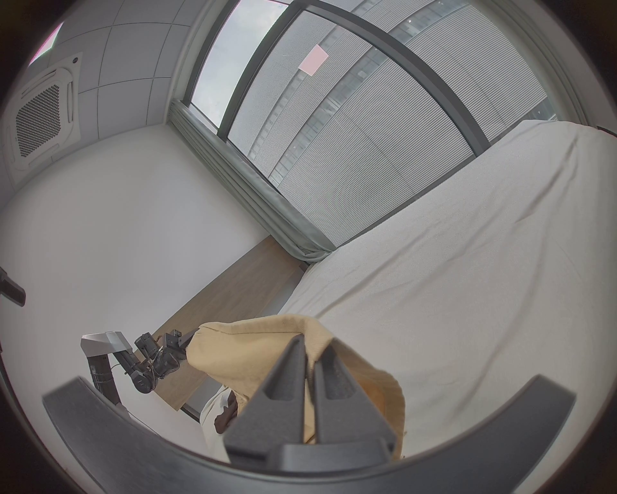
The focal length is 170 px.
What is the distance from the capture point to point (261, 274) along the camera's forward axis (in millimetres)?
1275

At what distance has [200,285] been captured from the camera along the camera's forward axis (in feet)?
3.305

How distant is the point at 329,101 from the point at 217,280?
1469 millimetres

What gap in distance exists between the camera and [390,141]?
90.3 cm

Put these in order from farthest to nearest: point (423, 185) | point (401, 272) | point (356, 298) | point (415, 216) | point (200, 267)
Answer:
point (200, 267)
point (423, 185)
point (415, 216)
point (356, 298)
point (401, 272)

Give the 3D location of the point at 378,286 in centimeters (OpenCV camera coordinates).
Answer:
(24.7, 13.6, 54.9)

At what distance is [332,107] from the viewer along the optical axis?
932 millimetres

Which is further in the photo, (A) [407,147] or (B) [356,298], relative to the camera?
(A) [407,147]

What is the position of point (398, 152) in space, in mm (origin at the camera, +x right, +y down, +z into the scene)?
(591, -618, 917)

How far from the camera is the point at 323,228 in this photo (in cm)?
143.7

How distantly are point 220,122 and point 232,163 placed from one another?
56.9cm

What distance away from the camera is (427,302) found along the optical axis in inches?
13.15

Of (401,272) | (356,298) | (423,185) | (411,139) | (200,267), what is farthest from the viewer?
(200,267)

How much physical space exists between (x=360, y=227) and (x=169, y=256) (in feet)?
4.765

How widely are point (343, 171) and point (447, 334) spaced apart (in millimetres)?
1156

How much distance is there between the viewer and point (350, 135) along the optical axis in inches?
39.07

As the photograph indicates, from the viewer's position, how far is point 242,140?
1.341 metres

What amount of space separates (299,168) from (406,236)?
0.980m

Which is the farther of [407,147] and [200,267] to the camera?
[200,267]

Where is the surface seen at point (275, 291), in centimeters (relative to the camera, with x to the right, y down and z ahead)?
(-25.3, 34.0, 126.6)

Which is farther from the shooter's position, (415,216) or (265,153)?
(265,153)

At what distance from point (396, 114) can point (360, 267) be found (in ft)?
3.225

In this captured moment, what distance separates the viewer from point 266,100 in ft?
3.480
